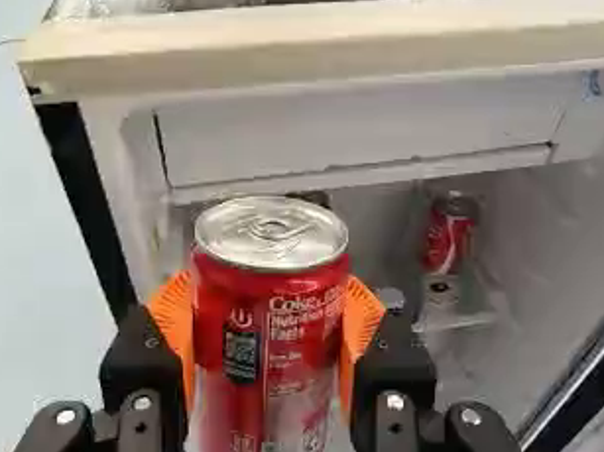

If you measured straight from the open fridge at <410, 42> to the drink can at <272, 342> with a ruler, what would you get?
Roughly 16.5 cm.
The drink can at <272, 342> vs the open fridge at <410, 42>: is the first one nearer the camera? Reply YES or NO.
YES.
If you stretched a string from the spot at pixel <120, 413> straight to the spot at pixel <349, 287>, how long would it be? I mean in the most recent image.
Roughly 9.5 cm.
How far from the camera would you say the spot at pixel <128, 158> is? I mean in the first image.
Roughly 26.2 cm.
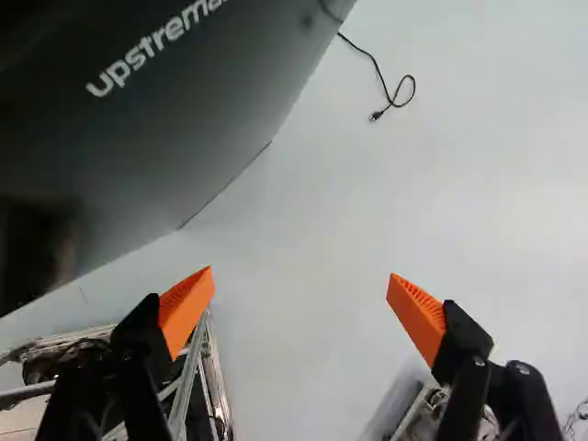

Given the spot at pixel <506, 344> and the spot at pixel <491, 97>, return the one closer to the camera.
The spot at pixel <491, 97>.
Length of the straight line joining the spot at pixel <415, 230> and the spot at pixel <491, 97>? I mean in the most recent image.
Roughly 81.6 cm.
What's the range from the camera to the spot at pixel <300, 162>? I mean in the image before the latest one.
Roughly 36.6 cm.
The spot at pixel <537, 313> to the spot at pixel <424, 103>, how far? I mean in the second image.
Roughly 163.7 cm.
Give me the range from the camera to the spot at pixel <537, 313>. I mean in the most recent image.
Roughly 147.0 cm.
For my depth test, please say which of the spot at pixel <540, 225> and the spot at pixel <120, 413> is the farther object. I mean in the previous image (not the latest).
The spot at pixel <540, 225>.
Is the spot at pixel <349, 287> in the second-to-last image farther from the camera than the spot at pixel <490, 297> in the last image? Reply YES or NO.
NO.
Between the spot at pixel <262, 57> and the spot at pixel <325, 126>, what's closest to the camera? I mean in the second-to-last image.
The spot at pixel <262, 57>.
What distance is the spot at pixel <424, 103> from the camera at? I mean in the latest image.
Roughly 100.8 cm.
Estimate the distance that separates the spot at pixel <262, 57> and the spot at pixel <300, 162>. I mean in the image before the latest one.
Roughly 14.5 cm.
